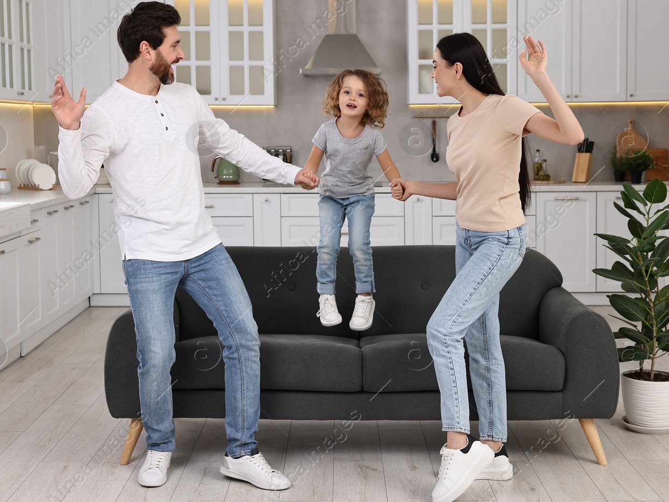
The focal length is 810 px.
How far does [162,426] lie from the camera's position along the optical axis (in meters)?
2.85

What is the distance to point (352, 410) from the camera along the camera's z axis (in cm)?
296

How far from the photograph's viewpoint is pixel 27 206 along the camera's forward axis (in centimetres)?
445

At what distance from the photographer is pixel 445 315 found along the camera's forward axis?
259cm

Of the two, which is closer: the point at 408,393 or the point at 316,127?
the point at 408,393

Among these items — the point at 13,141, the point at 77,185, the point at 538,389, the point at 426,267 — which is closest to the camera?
the point at 77,185

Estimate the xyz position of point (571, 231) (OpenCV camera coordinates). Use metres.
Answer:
(1.69, -0.14, 5.86)

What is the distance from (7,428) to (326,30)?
4.02 meters

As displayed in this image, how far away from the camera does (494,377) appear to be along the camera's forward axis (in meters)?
2.79

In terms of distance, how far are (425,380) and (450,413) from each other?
0.30m

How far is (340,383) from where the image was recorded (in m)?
2.93

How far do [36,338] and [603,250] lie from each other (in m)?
3.89

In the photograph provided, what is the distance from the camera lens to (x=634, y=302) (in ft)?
10.8

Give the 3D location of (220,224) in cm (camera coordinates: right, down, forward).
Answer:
(-83, -19, 588)

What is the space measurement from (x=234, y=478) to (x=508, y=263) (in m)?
1.22

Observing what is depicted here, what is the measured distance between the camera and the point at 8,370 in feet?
14.1

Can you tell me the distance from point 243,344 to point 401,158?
3.95 metres

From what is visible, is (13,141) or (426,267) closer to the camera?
(426,267)

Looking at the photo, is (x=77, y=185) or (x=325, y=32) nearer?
(x=77, y=185)

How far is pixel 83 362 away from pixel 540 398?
261cm

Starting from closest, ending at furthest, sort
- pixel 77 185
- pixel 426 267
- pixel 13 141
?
pixel 77 185
pixel 426 267
pixel 13 141

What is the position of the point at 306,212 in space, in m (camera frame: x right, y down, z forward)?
(-0.21, -0.28, 5.87)

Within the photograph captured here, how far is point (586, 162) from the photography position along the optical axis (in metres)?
6.16
